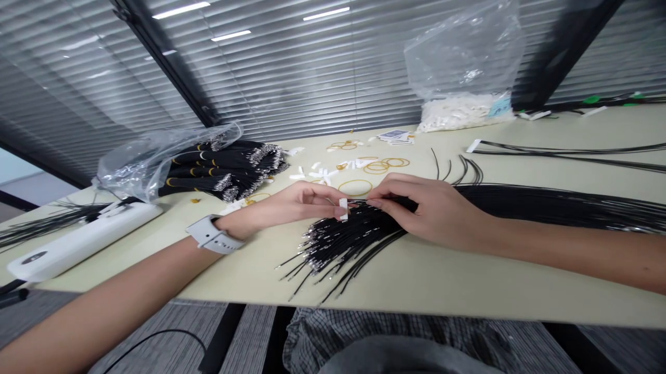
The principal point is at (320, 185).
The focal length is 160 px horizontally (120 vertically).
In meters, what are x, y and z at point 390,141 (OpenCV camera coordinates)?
(0.185, -0.155, 0.430)

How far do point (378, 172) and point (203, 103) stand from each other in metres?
0.66

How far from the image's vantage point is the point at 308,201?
0.712 feet

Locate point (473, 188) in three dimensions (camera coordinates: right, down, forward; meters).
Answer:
(0.203, 0.005, 0.216)

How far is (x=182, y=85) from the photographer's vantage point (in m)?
0.51

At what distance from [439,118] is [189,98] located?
76.2 centimetres

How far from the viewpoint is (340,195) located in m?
0.20

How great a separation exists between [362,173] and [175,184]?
1.199 feet

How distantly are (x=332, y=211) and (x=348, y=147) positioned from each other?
323 millimetres

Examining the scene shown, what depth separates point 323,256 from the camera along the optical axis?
0.551 ft

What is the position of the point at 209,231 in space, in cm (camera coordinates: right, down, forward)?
(-10.8, 5.8, 15.9)

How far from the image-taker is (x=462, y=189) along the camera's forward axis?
218 millimetres

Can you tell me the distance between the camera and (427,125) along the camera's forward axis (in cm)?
44.3

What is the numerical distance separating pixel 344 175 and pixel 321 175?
4.6 centimetres

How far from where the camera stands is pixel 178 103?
599mm

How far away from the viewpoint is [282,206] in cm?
16.7

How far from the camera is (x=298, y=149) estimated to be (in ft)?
1.59
